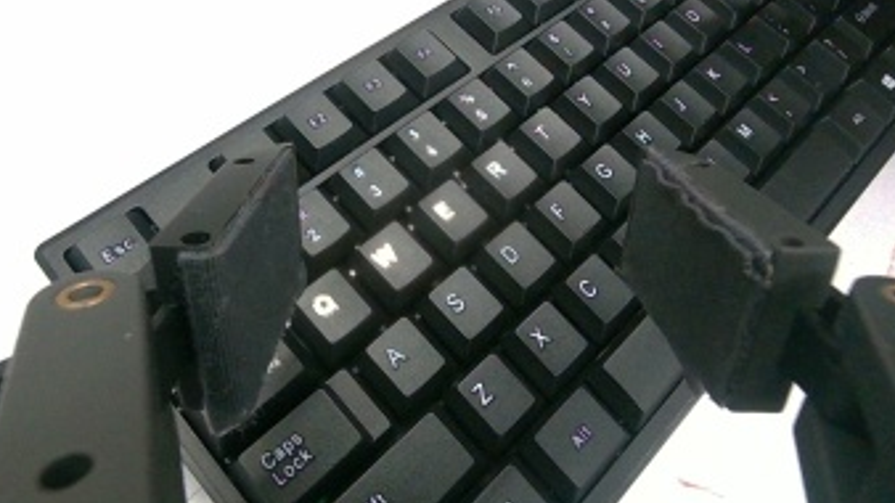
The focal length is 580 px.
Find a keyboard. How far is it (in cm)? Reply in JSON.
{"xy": [740, 46], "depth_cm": 18.2}
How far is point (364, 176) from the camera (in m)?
0.14
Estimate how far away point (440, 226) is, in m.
0.14
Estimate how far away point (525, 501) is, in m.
0.12
